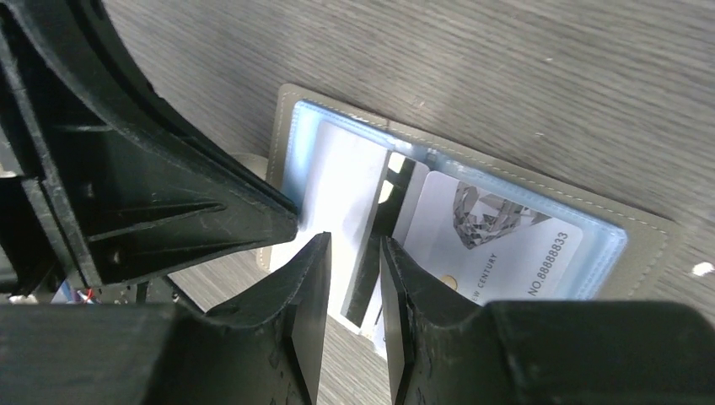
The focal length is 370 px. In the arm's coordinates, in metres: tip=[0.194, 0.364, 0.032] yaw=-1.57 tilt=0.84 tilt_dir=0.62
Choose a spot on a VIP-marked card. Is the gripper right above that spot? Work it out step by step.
VIP-marked card: at (495, 248)
Where the gripper would land: (361, 240)
Offset right in the image: about 0.055 m
Offset up in the image: about 0.007 m (measured in the arm's xy plane; from this camera angle, the point appears below the landing spot)
Image right, in the arm's axes = (cos(yaw), sin(yaw)) = (cos(-1.57), sin(-1.57)) = (0.001, -1.000)
Image up, in the arm's axes = (-sin(yaw), cos(yaw)) = (1.000, 0.001)
Move = offset right * image right + offset up * image up = 0.055 * (0.001, -1.000) + 0.007 * (1.000, 0.001) = (0.007, -0.055) m
Goal = tip + move = (0.194, 0.364) + (0.007, -0.055) = (0.201, 0.309) m
Distance to move = sqrt(0.007^2 + (-0.055)^2) = 0.055 m
Lined up (within 0.02 m)? 0.055 >= 0.02, so no
